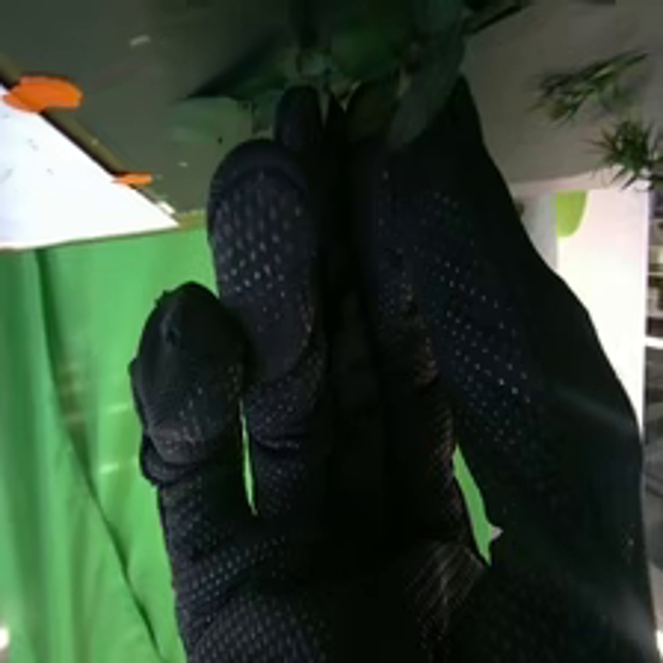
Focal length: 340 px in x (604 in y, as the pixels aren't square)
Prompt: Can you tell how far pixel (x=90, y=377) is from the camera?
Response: Around 46 in.

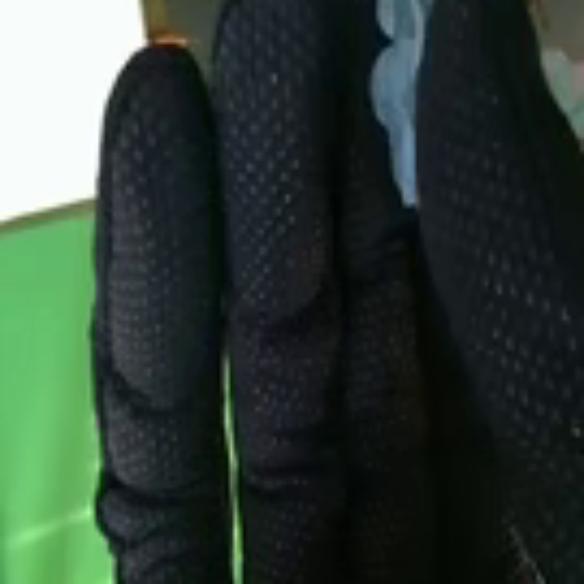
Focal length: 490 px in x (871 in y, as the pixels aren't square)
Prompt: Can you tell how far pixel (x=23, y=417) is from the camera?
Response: Around 49 in.

